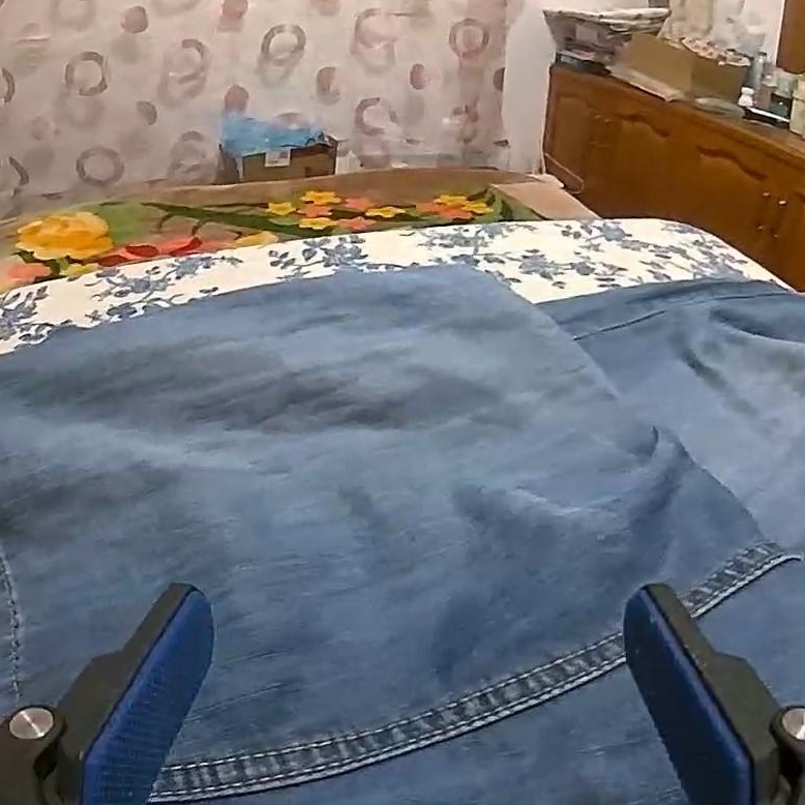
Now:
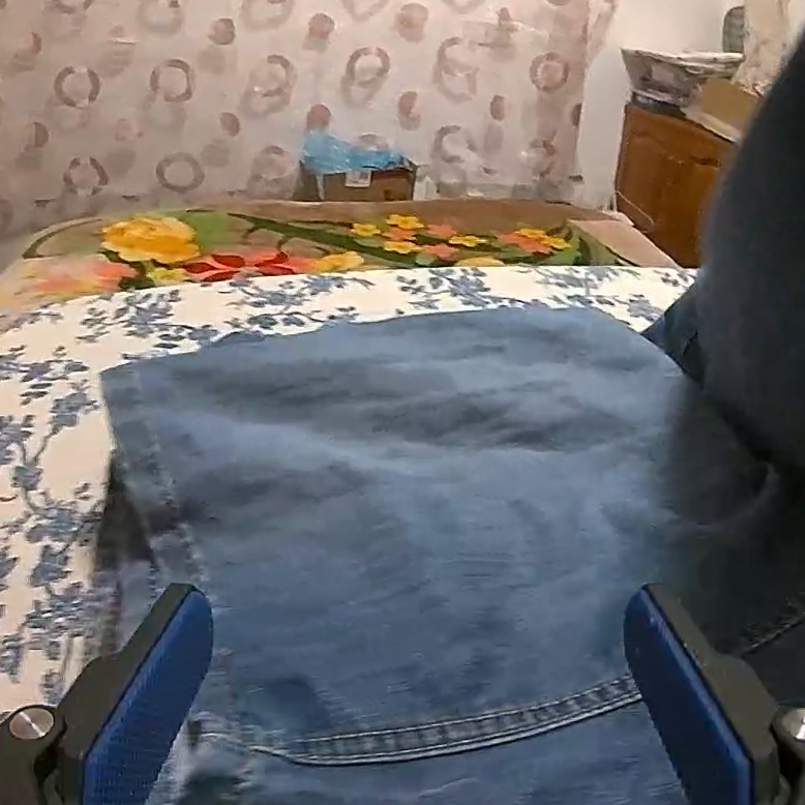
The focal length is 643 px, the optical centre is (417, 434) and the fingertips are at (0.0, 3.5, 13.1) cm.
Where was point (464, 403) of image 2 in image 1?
[291, 381]
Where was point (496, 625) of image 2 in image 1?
[316, 641]
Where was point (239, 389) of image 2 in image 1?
[52, 387]
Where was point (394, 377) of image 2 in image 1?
[218, 359]
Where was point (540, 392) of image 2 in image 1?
[384, 363]
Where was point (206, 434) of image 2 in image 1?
[13, 439]
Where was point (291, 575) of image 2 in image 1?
[96, 589]
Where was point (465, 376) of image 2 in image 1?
[296, 351]
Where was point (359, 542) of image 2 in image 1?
[163, 549]
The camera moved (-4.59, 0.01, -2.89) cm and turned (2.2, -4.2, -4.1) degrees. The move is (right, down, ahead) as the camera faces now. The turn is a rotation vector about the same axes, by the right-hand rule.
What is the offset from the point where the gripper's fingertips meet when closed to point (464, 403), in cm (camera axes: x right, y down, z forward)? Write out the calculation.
Same point in image 1: (291, 381)
Lens distortion: small
Without the rotation = (291, 381) rotated by (-2.2, 4.2, 4.1) degrees = (343, 399)
Disparity in x = 343 - 464 = -121 px
Pixels from centre = 343 - 417 = -74 px
Depth = (focal length * move right - pixels from centre * move ahead) / disparity = (643 * (-4.59) - (-74) * (-2.89)) / (-121) = (-2951.37 - 213.86) / (-121) = -3165.23 / (-121) = 26.2 cm
Right of the camera = (x - centre x) * depth / focal length = (464 - 417) * 26.2 / 643 = 1.9 cm
Down from the camera = (y - centre y) * depth / focal length = (403 - 434) * 26.2 / 643 = -1.3 cm
Offset = (right, down, depth) - fingertips = (1.9, -1.3, 26.2) - (0.0, 3.5, 13.1) = (1.9, -4.8, 13.1) cm
Between the fingers? no
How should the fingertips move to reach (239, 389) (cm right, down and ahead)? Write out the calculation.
Same point in image 1: (52, 387)
Lens distortion: too large to triangulate
Depth by eye ≈ 25.0 cm
Right of the camera ≈ -7.1 cm
Down from the camera ≈ -1.8 cm
Offset = (right, down, depth) - fingertips = (-7.1, -1.8, 25.0) - (0.0, 3.5, 13.1) = (-7.1, -5.3, 11.9) cm
Between the fingers? no
